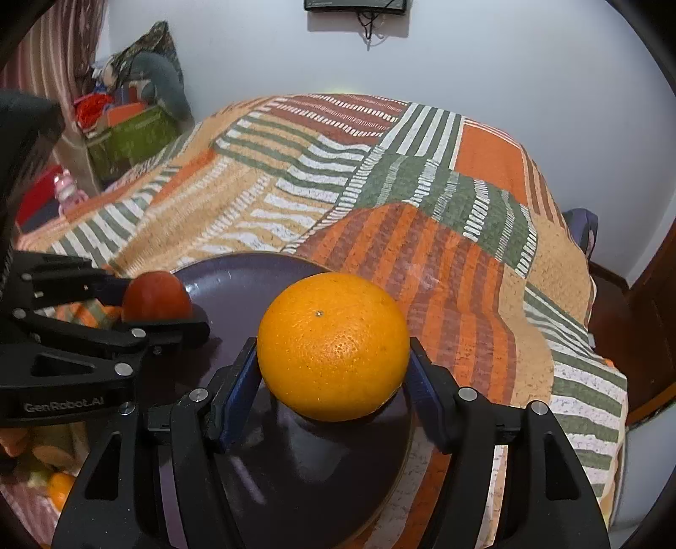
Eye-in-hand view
With the purple plate at x=301, y=483 as the reference, the tomato at x=156, y=296 lies to the left in the picture.
Moving the tomato at x=156, y=296 over to the orange at x=334, y=343 requires a horizontal shift in the frame to the right.
